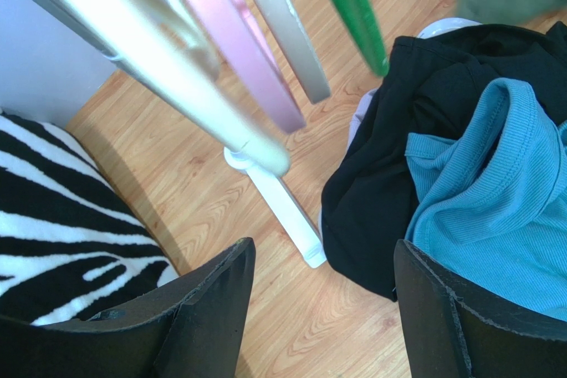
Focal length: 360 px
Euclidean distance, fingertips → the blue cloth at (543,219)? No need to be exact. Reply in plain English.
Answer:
Distance from the fingertips to the blue cloth at (543,219): 7 in.
